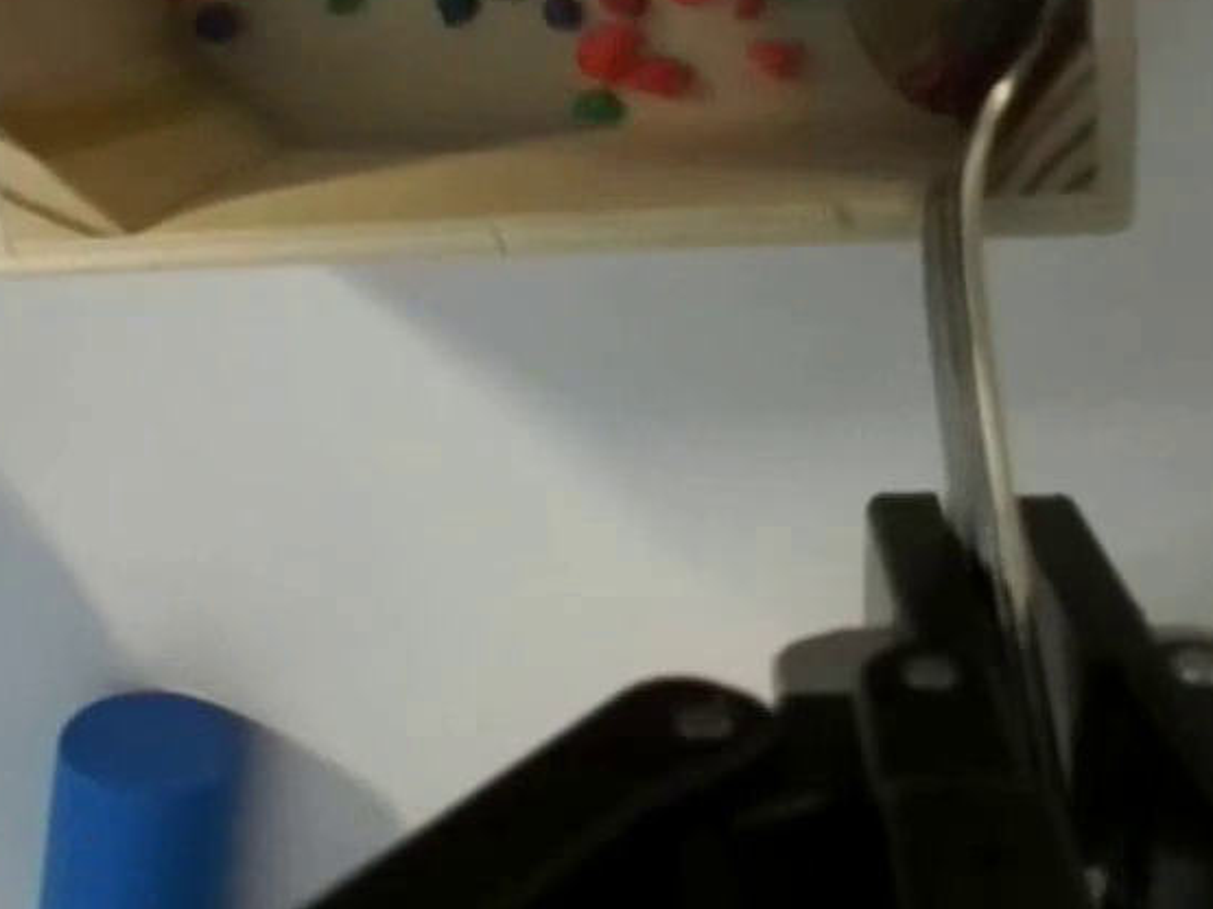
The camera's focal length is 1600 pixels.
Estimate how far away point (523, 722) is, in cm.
27.9
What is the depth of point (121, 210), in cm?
18.6
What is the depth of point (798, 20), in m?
0.221
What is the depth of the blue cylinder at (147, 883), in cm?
25.8
